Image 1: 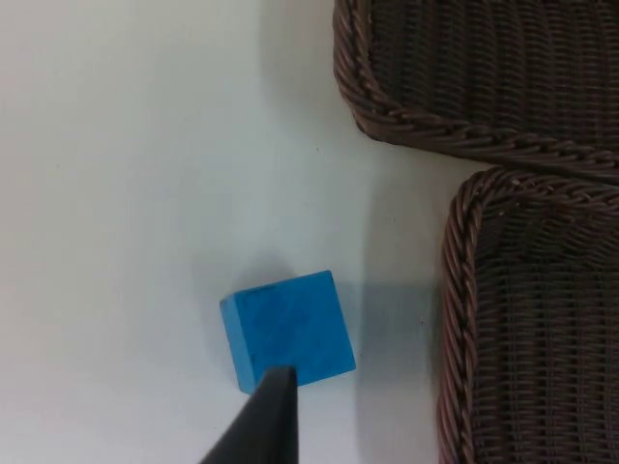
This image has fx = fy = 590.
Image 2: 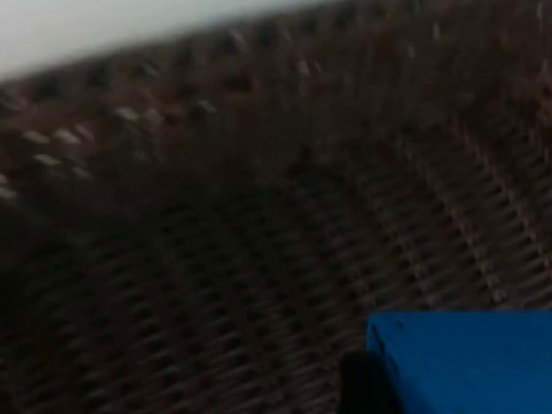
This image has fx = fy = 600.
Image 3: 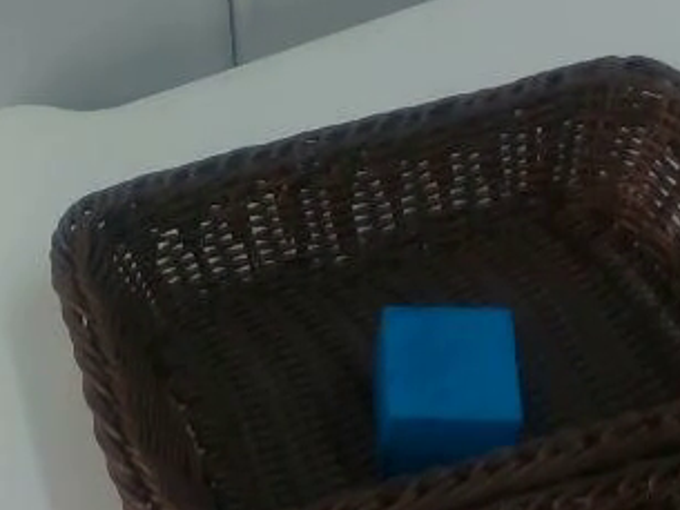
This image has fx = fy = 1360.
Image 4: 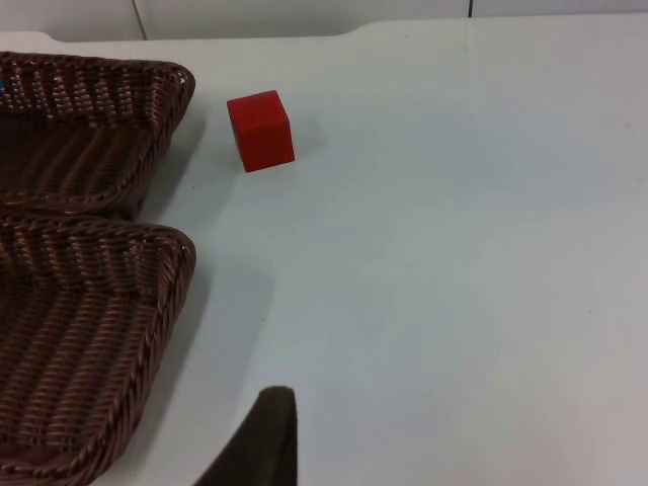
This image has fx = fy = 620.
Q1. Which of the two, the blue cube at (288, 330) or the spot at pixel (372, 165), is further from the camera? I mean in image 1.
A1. the spot at pixel (372, 165)

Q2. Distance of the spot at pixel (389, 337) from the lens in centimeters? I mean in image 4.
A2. around 45 cm

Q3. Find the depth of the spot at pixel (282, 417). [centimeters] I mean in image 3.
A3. around 56 cm

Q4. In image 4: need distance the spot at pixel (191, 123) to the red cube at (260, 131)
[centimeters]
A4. around 12 cm

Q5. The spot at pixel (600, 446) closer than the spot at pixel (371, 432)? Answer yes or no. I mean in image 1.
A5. yes

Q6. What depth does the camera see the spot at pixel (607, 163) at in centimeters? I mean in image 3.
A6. around 64 cm

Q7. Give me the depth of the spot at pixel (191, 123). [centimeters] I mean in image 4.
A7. around 64 cm

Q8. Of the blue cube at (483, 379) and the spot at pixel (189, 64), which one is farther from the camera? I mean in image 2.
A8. the spot at pixel (189, 64)

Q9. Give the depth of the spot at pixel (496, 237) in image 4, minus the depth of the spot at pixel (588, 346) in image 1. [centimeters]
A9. 14 cm

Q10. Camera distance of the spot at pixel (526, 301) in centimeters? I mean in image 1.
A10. around 36 cm

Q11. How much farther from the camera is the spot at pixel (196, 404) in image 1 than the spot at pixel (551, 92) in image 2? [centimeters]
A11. 6 cm

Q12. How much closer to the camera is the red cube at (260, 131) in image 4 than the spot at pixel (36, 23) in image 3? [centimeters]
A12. 15 cm

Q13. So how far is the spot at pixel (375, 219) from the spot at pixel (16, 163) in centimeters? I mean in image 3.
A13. around 20 cm

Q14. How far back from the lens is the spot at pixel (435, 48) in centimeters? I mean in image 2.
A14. around 20 cm

